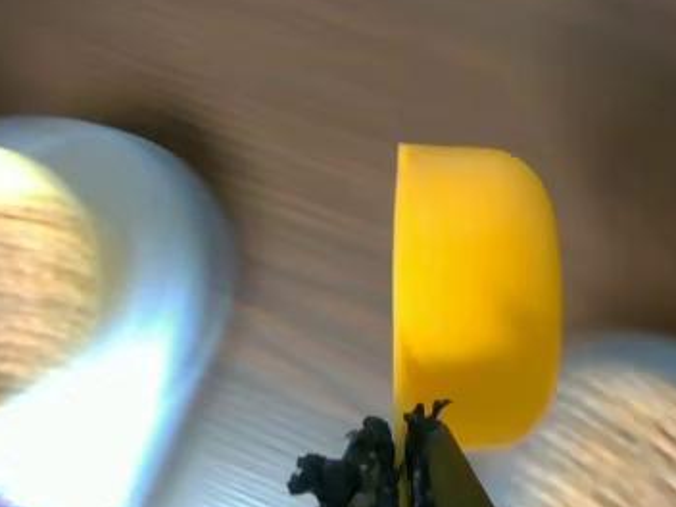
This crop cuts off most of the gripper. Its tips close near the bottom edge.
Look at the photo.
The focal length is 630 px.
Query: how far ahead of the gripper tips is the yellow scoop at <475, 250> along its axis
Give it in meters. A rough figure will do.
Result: 0.04 m from the fingertips.
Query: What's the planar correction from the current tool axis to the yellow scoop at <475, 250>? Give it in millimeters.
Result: Go 17 mm right and 23 mm up.
